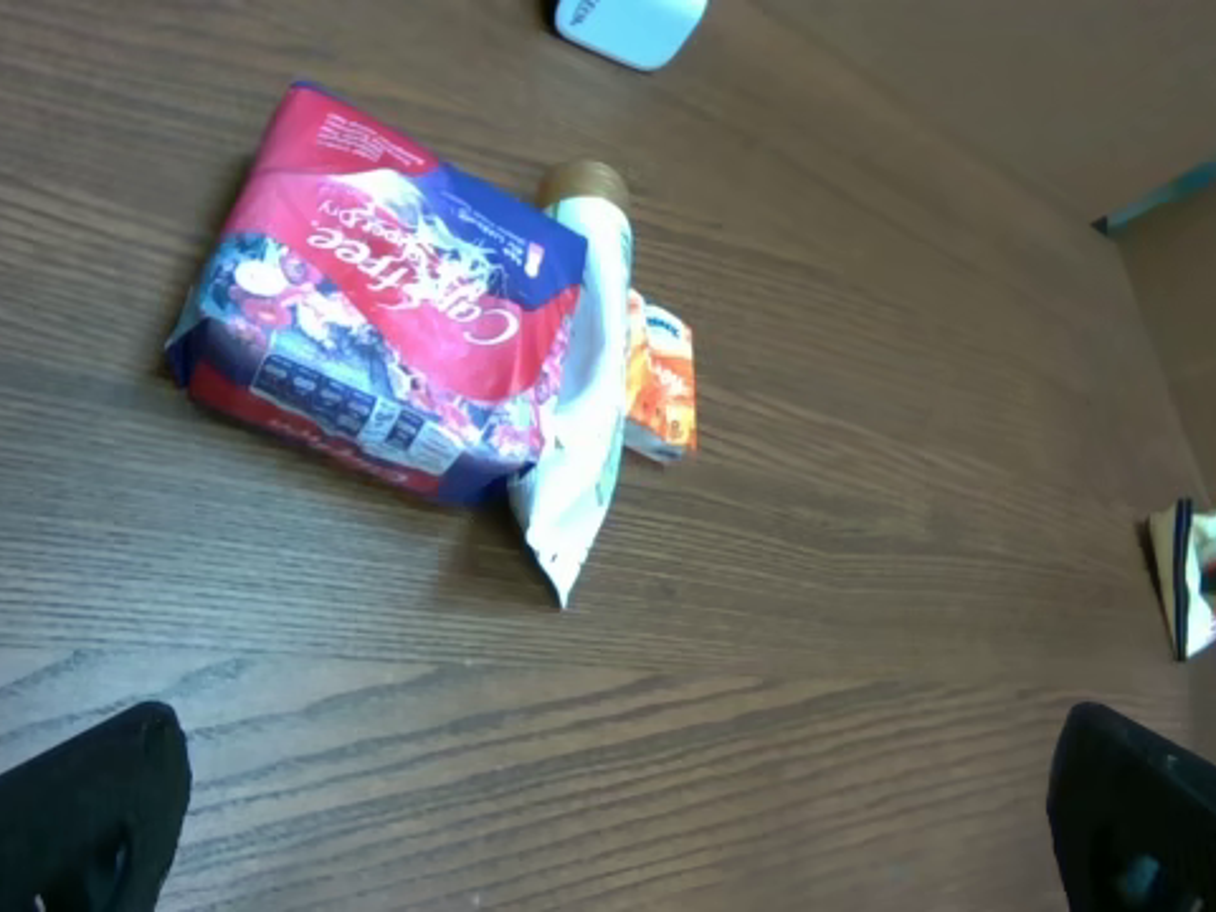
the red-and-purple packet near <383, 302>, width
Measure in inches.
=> 5.1in
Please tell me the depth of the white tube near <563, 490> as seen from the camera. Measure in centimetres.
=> 32.7cm
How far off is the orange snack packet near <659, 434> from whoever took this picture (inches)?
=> 15.4in
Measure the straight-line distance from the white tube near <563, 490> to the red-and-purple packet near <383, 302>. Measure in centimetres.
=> 9.8cm
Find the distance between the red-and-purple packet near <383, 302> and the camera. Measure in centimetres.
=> 29.3cm
